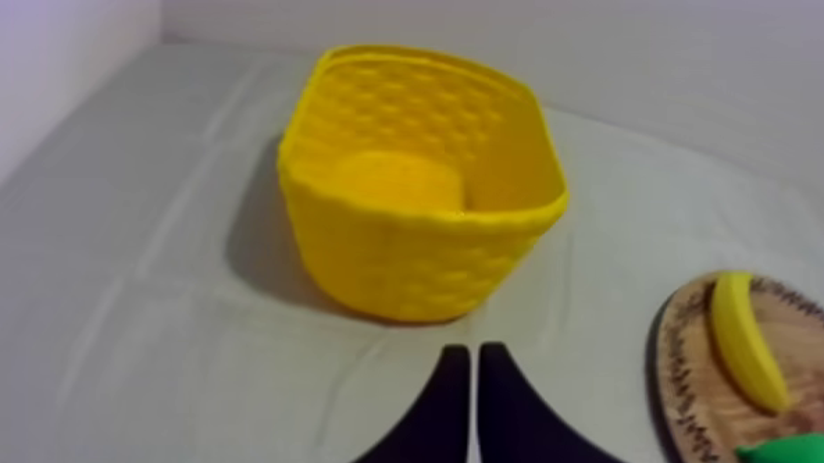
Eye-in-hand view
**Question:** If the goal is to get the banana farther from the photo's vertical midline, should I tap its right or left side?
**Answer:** Left.

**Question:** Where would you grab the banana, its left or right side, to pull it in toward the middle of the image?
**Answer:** Left.

